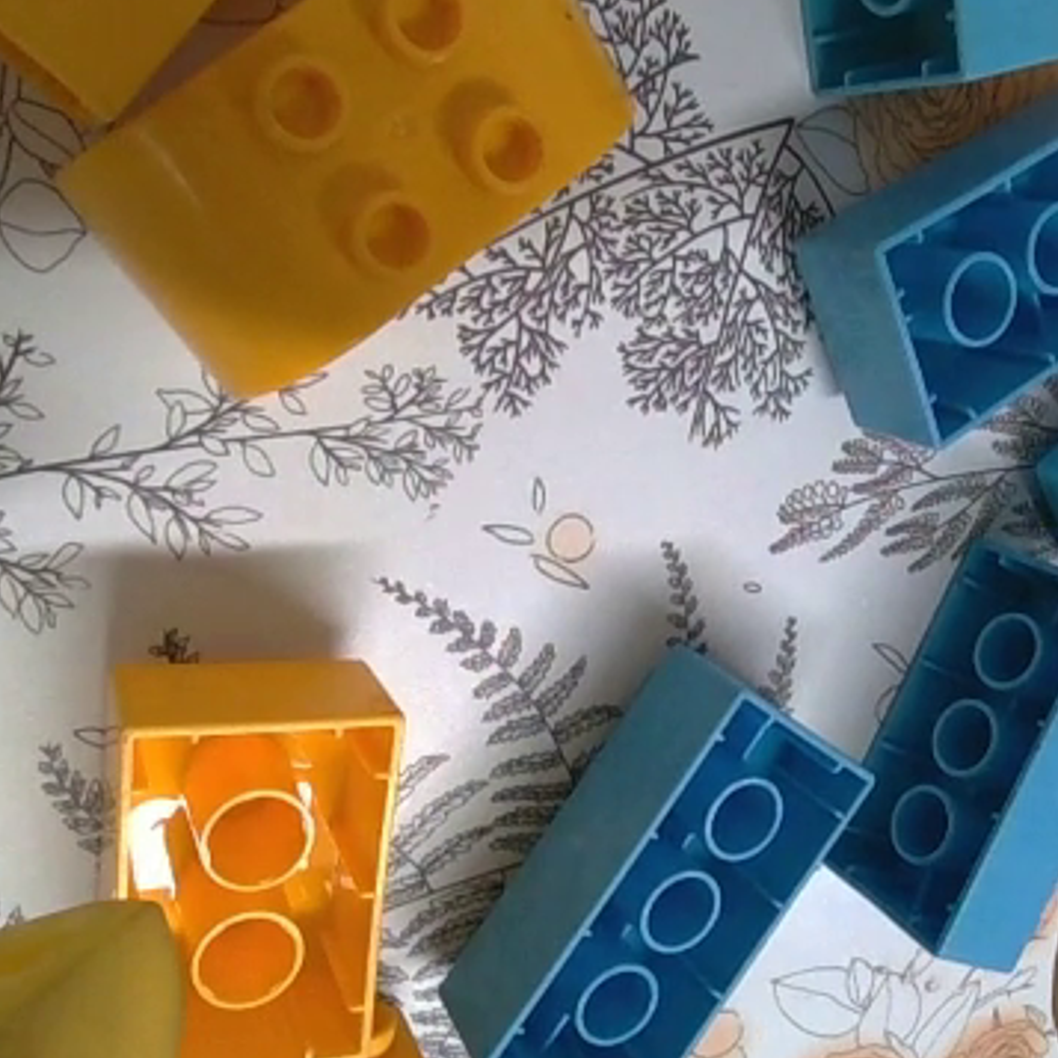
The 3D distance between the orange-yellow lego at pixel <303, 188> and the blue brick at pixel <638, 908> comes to 10.5 cm.
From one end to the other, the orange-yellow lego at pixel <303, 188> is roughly 5.9 cm.
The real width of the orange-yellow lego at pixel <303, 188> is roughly 3.1 cm.
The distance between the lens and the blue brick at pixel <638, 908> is 16.3 cm.
